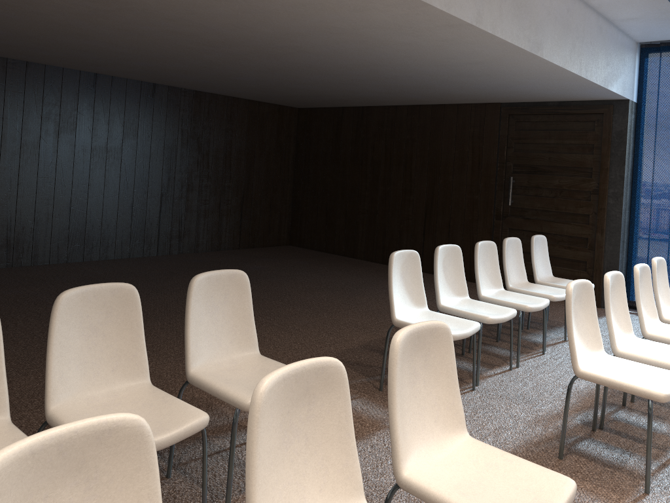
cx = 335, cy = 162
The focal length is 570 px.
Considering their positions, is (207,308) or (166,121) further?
(166,121)

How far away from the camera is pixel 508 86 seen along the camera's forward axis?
20.8ft

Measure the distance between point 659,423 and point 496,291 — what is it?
1.59m

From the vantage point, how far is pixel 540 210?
24.0ft

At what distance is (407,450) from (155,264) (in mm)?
6300

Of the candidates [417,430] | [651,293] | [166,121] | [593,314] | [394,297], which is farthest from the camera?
[166,121]

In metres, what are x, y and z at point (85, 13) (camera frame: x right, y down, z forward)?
(-1.86, -1.11, 4.27)

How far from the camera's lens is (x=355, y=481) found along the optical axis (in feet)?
5.44

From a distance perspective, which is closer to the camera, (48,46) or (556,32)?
(556,32)

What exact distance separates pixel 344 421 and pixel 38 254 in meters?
6.52

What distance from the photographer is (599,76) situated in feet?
19.1

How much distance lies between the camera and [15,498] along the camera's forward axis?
105cm

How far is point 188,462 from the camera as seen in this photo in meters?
2.72

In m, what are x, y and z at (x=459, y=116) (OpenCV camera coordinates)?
(1.76, -0.66, 8.10)

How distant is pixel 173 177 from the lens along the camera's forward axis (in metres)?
8.41

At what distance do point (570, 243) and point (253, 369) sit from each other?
543 cm

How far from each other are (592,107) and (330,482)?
6.34 m

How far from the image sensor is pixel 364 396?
3651 mm

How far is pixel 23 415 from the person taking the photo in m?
3.08

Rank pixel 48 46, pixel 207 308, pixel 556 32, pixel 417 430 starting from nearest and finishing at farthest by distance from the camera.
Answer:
pixel 417 430 → pixel 207 308 → pixel 556 32 → pixel 48 46

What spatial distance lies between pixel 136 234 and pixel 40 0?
4620mm

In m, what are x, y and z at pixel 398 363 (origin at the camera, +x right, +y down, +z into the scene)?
(0.21, 0.67, 1.93)

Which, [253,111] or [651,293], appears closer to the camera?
[651,293]
